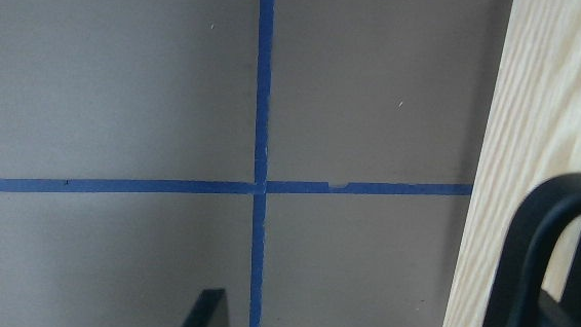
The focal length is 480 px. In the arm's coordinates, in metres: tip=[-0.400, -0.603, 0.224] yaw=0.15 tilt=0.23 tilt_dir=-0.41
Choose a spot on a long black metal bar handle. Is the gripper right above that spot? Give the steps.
Long black metal bar handle: pixel (569, 195)
Where the gripper would land: (301, 142)
Error right in the picture: about 0.051 m
Error up in the picture: about 0.041 m, after correcting for the viewing angle (in raw pixels, the point is below the landing spot)
Picture right, in the arm's axes = (cos(yaw), sin(yaw)) = (cos(0.15), sin(0.15)) = (0.989, 0.149)
Picture up, in the arm's axes = (-sin(yaw), cos(yaw)) = (-0.149, 0.989)
Move = error right * picture right + error up * picture up = 0.051 * (0.989, 0.149) + 0.041 * (-0.149, 0.989) = (0.044, 0.048) m
New position = tip + move = (-0.400, -0.603) + (0.044, 0.048) = (-0.356, -0.555) m
Distance to move = sqrt(0.044^2 + 0.048^2) = 0.065 m
Lined up (within 0.02 m)? 0.065 >= 0.02, so no
